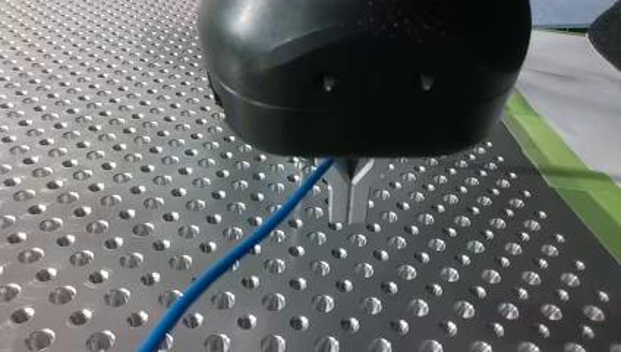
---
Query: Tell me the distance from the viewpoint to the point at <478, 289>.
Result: 7.9 in
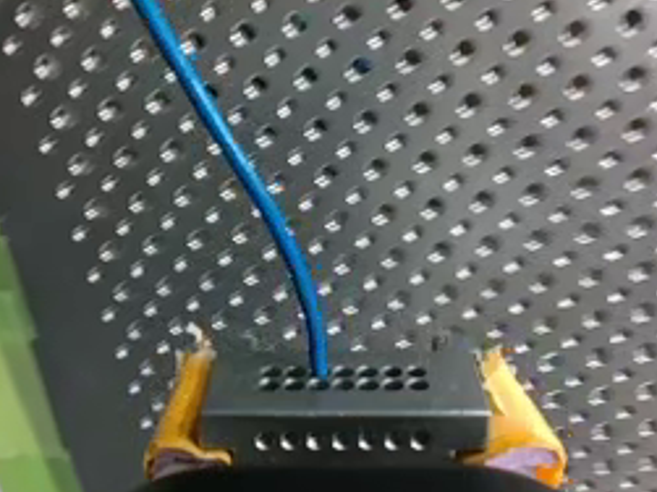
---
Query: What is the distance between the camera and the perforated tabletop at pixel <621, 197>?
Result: 12.4 in
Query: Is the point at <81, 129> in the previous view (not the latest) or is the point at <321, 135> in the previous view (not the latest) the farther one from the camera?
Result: The point at <81, 129> in the previous view (not the latest)
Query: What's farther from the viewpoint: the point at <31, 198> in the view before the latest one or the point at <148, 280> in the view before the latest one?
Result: The point at <31, 198> in the view before the latest one
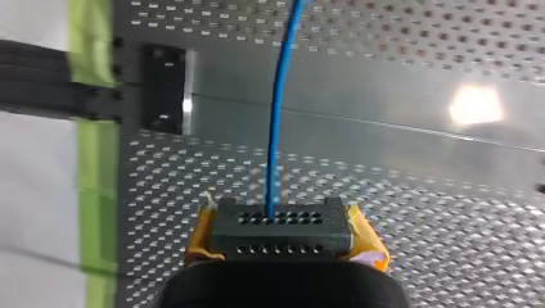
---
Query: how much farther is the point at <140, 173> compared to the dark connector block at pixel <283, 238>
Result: 14.8 in
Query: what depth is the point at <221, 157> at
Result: 18.3 in
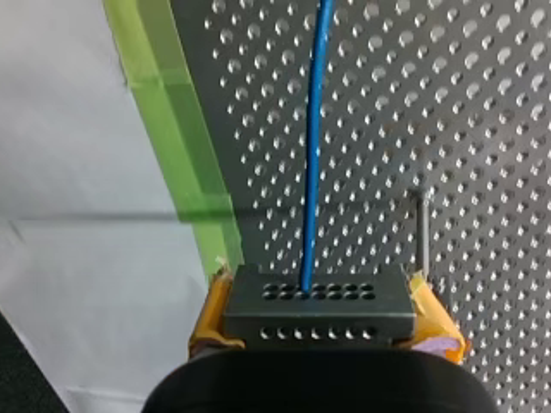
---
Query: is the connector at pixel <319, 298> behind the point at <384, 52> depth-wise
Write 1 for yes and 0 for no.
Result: 0
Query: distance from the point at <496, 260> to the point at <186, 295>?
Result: 10.8 in
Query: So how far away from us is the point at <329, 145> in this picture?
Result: 15.0 in
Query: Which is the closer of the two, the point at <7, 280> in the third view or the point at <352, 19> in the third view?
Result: The point at <352, 19> in the third view
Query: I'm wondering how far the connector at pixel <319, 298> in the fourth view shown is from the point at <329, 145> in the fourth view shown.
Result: 10.8 in
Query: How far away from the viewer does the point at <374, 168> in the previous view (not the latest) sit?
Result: 17.7 in
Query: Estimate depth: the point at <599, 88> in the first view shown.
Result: 18.7 in
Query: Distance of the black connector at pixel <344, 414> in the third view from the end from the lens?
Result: 4.3 in
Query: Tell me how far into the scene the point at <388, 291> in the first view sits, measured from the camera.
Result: 7.7 in
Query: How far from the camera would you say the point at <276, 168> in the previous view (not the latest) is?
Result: 18.2 in
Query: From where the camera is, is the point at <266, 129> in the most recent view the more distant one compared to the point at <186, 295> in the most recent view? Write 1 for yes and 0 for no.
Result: 0
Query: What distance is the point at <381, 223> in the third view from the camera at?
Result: 18.3 in
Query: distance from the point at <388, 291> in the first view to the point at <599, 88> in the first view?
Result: 16.4 in
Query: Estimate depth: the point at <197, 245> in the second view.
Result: 13.4 in
